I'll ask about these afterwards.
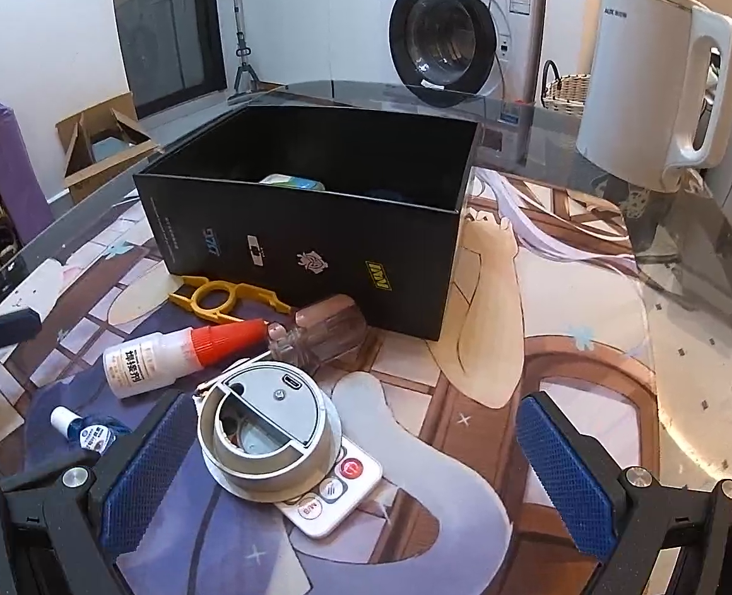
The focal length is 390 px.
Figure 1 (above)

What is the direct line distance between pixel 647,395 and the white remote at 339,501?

6.3in

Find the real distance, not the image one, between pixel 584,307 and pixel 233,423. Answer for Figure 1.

7.7in

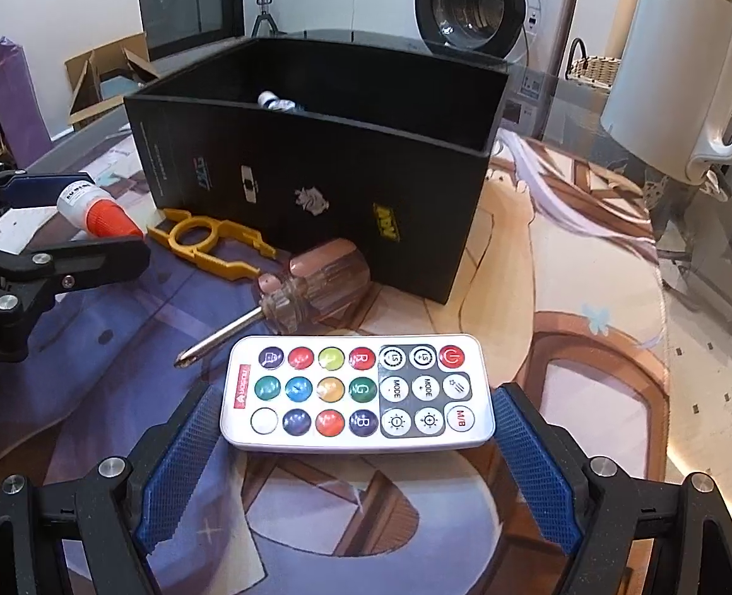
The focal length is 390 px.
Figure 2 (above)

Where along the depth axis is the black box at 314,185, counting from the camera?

5.8in

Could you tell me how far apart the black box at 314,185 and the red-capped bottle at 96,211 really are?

4.0in

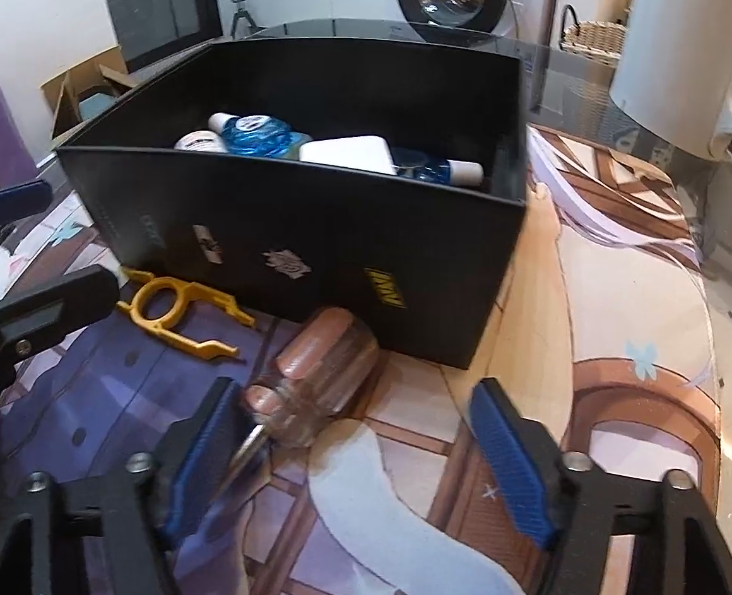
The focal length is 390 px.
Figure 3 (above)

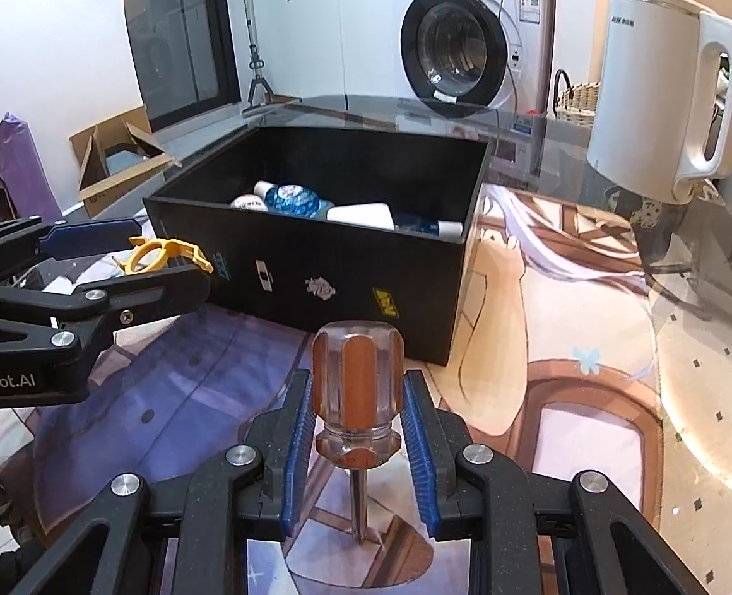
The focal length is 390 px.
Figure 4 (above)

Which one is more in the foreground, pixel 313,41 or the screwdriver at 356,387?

the screwdriver at 356,387

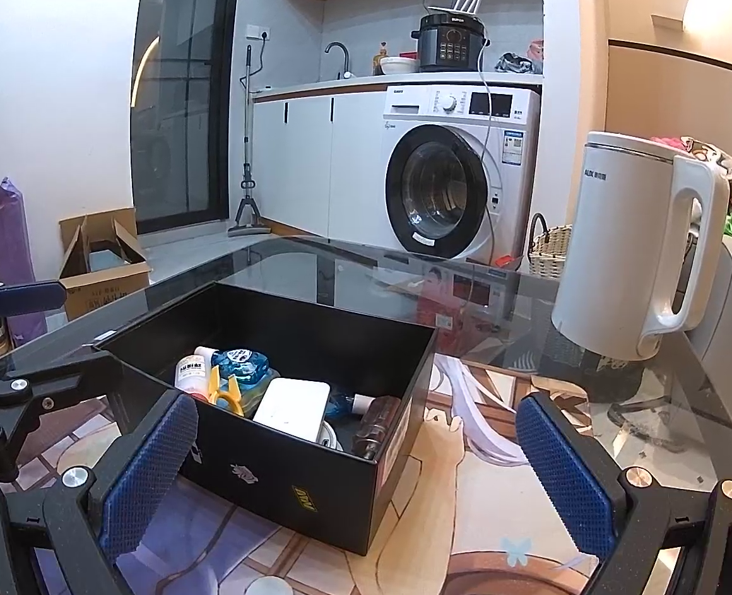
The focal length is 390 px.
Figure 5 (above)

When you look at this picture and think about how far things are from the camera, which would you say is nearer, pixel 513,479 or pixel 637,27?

pixel 513,479

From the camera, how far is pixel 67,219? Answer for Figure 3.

8.0in

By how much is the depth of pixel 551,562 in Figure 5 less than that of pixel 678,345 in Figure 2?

21.4in

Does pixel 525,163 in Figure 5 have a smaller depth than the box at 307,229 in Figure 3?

no

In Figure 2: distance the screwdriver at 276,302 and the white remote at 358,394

1.8in

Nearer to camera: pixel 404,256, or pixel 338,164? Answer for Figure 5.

pixel 404,256

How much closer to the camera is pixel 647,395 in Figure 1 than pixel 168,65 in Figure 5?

62.2in

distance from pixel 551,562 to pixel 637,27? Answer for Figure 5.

74.3in

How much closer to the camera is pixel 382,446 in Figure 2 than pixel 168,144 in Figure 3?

2.7in

